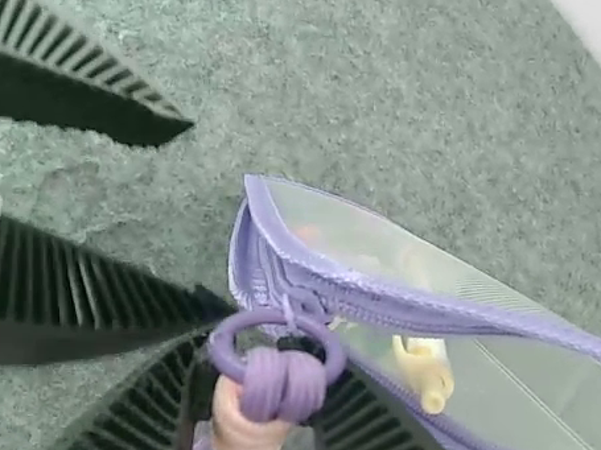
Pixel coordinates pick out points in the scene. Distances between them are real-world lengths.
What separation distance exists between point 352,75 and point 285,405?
30.2cm

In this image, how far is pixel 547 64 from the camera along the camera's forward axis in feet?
1.426

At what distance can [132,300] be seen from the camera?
12.7 cm

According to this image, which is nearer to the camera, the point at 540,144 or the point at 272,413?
the point at 272,413

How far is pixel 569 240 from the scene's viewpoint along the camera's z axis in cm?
39.9

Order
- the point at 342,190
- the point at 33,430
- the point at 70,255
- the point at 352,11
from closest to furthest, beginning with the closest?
1. the point at 70,255
2. the point at 33,430
3. the point at 342,190
4. the point at 352,11

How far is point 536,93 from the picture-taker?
1.389ft

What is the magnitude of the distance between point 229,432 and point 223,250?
217mm

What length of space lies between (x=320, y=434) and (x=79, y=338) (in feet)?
0.165

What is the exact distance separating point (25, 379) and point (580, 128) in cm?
38.7

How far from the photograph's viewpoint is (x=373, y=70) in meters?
0.380

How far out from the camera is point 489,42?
0.420m

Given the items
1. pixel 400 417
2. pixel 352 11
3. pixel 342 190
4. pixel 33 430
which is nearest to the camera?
pixel 400 417

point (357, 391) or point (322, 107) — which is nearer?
point (357, 391)

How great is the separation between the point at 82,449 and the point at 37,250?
0.044 metres

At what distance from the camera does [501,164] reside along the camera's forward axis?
396mm

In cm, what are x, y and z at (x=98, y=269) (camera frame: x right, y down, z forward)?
(-4.2, 0.9, 12.4)

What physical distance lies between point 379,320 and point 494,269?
0.271m

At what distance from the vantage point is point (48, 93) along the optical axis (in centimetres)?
13.0

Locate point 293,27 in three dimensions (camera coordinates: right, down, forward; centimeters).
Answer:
(-0.4, -12.0, 36.8)

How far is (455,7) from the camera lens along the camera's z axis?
0.418 m

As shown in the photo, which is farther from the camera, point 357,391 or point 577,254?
point 577,254

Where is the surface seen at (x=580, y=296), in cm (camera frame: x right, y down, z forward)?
(18.3, 4.7, 39.0)
